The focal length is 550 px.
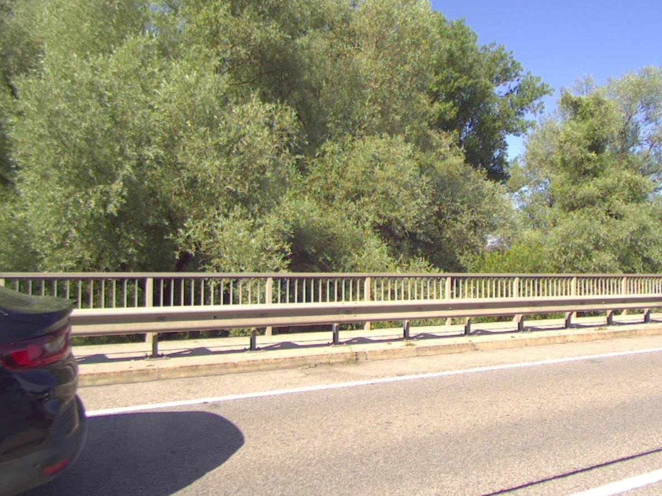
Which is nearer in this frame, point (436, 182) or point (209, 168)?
point (209, 168)

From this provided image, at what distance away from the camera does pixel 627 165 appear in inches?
1340

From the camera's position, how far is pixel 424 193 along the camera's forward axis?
20234mm

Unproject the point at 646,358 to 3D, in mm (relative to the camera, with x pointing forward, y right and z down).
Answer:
(8505, 4920, 1668)

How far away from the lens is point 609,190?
28.2m

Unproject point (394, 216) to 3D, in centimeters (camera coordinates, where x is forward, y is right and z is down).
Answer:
(1707, 198, -96)

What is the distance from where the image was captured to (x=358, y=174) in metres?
17.8

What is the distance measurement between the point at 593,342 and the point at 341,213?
8681 mm

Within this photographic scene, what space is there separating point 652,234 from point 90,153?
25350 mm

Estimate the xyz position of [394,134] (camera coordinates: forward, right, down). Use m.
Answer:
(20.29, 2.35, -4.00)

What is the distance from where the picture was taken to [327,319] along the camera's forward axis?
7.94 metres

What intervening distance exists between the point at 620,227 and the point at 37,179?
23.3 m

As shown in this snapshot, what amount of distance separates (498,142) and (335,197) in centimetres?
5535

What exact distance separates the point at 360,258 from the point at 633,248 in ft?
60.4

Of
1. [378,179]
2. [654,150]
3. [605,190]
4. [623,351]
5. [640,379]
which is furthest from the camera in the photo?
[654,150]

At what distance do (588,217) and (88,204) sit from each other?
70.7 feet

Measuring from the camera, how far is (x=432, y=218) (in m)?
23.3

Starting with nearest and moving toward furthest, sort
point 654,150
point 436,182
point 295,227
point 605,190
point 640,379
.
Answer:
point 640,379
point 295,227
point 436,182
point 605,190
point 654,150

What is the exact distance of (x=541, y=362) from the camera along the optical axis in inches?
317

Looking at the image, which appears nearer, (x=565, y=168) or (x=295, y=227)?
(x=295, y=227)

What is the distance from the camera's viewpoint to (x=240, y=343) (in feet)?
27.2

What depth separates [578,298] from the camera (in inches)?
418

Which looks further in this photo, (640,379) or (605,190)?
(605,190)
